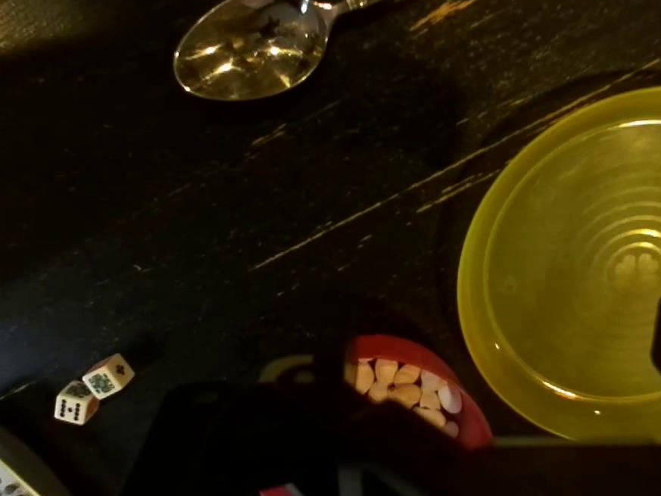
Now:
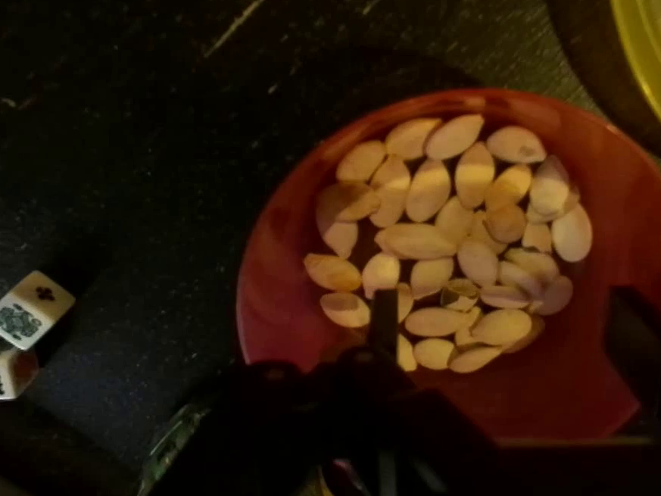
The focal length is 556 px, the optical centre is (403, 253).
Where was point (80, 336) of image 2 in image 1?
[129, 394]
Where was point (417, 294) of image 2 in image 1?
hidden
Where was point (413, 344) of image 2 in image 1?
hidden
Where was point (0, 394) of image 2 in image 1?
[75, 419]
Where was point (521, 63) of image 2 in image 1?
[418, 312]
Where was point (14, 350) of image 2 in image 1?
[91, 396]
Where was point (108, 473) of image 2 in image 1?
[114, 481]
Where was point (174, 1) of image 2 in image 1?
[240, 242]
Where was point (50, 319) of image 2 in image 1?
[119, 386]
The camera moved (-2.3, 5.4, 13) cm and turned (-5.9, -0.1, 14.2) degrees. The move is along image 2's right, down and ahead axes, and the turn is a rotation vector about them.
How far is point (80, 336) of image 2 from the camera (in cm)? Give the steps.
In image 1: (129, 394)
Lens distortion: small
Without the rotation = (129, 394) rotated by (5.9, 0.1, -14.2) degrees = (172, 395)
Shift in x = 172 - 80 = 92 px
Pixels from centre = 172 - 403 = -231 px
Depth = (focal length * move right - pixels from centre * move ahead) / shift = (556 * (-2.3) - (-231) * 13) / 92 = (-1278.8 - (-3003)) / 92 = 1724.2 / 92 = 18.7 cm
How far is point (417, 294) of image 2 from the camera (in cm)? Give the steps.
In image 1: hidden, so can't triangulate
Depth by eye ≈ 18.4 cm
